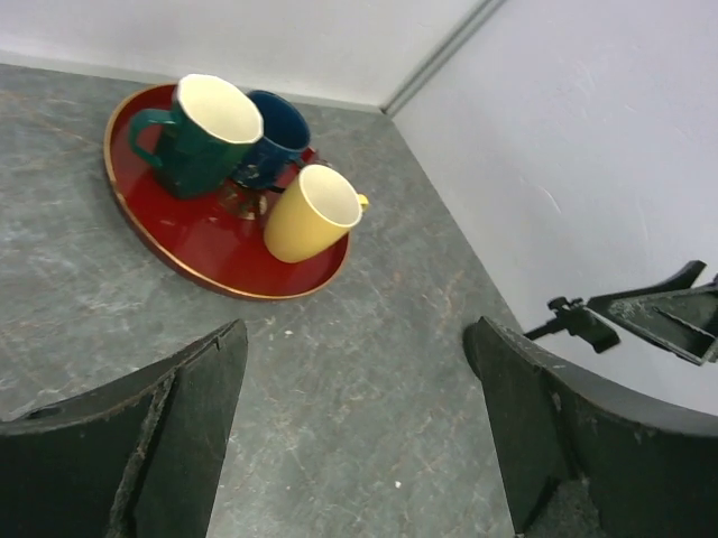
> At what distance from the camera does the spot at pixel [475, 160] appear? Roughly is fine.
870 millimeters
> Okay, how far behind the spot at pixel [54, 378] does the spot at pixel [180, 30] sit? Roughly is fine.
203 millimeters
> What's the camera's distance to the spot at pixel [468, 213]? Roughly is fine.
898 millimeters
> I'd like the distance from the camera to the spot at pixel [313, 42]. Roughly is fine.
667 millimeters
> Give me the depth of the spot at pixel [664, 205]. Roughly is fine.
696 millimeters
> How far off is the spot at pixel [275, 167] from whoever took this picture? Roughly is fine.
516 millimeters
